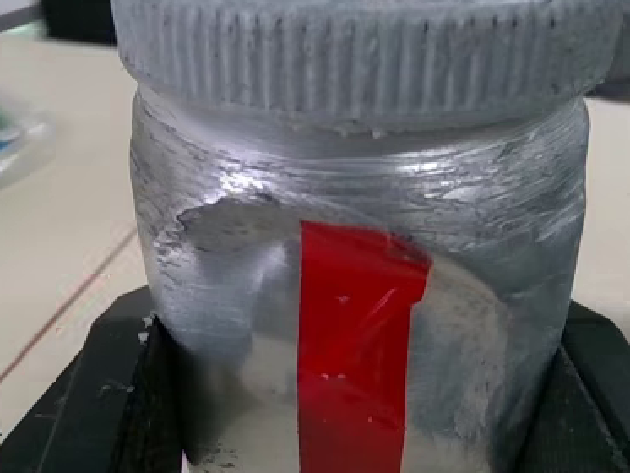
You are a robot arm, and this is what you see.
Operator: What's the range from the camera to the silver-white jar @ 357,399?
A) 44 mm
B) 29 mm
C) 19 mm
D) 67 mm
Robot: D) 67 mm
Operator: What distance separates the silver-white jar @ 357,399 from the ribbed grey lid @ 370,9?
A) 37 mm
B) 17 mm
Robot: A) 37 mm
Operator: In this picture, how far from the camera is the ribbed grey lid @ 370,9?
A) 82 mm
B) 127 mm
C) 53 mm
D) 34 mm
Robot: C) 53 mm
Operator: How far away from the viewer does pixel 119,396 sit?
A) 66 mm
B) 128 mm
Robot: A) 66 mm
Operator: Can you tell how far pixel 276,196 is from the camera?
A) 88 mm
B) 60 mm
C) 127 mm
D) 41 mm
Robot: B) 60 mm
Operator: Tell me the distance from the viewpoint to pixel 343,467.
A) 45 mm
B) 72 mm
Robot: B) 72 mm
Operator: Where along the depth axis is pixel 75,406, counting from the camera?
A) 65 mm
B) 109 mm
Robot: A) 65 mm
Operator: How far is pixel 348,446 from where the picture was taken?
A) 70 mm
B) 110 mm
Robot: A) 70 mm
